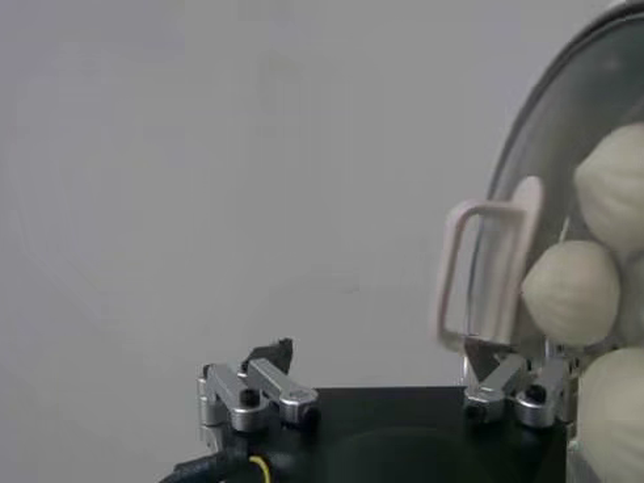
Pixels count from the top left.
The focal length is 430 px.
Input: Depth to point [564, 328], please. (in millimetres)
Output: It's about 286 millimetres away.
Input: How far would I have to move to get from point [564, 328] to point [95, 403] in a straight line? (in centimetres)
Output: I'd say 58.0 centimetres.
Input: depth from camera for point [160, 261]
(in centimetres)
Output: It's 57.5 centimetres away.
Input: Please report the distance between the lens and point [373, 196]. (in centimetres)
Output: 54.4 centimetres, roughly.
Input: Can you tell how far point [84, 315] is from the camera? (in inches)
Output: Maybe 23.1 inches.
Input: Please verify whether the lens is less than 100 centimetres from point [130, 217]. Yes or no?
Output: Yes
